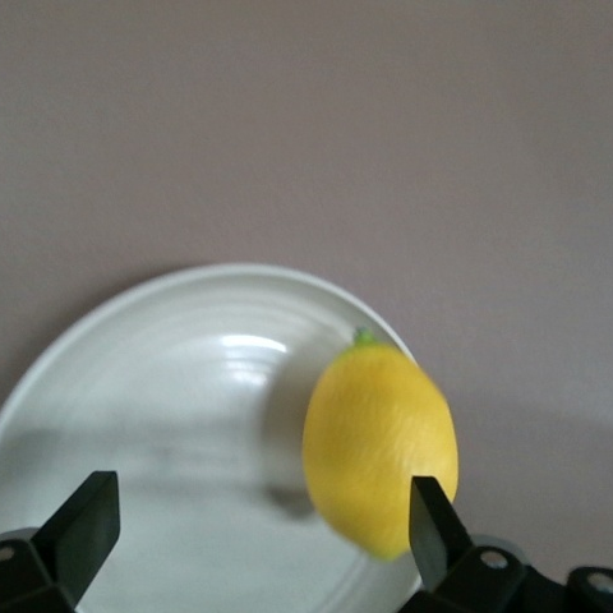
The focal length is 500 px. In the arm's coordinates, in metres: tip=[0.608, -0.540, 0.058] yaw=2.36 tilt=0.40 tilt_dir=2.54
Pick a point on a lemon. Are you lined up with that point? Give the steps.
Lemon: at (378, 428)
Going straight down, the gripper lands at: (235, 466)
Error right in the image ≈ 0.045 m
Error up in the image ≈ 0.018 m
Image right, in the arm's axes = (cos(yaw), sin(yaw)) = (cos(2.36), sin(2.36)) = (-0.710, 0.704)
Image up, in the arm's axes = (-sin(yaw), cos(yaw)) = (-0.704, -0.710)
Move = error right · image right + error up · image up = 0.045 · (-0.710, 0.704) + 0.018 · (-0.704, -0.710) = (-0.045, 0.019) m
Target = tip + move = (0.608, -0.540) + (-0.045, 0.019) = (0.563, -0.521) m
Distance to move = √((-0.045)² + 0.019²) = 0.049 m
Lined up (within 0.02 m)? 0.049 ≥ 0.02, so no
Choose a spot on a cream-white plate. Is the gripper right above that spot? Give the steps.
Cream-white plate: at (178, 388)
Going straight down, the gripper lands at: (235, 466)
Error right in the image ≈ -0.023 m
Error up in the image ≈ 0.033 m
Image right, in the arm's axes = (cos(yaw), sin(yaw)) = (cos(2.36), sin(2.36)) = (-0.710, 0.704)
Image up, in the arm's axes = (-sin(yaw), cos(yaw)) = (-0.704, -0.710)
Move = error right · image right + error up · image up = -0.023 · (-0.710, 0.704) + 0.033 · (-0.704, -0.710) = (-0.007, -0.040) m
Target = tip + move = (0.608, -0.540) + (-0.007, -0.040) = (0.601, -0.580) m
Distance to move = √((-0.007)² + (-0.040)²) = 0.041 m
Lined up (within 0.02 m)? 0.041 ≥ 0.02, so no
